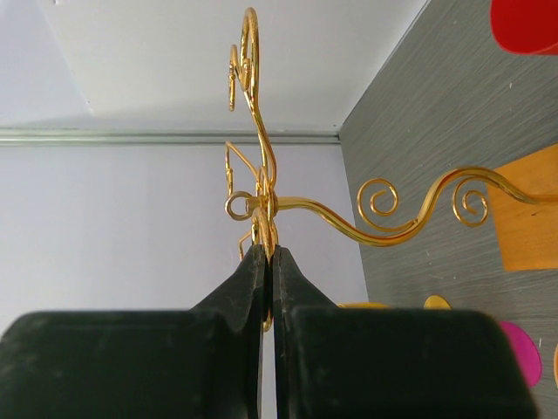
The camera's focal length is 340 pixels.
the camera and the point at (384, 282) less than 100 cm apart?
yes

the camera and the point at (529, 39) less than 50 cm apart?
yes

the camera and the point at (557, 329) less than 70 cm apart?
yes

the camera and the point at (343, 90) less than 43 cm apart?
no

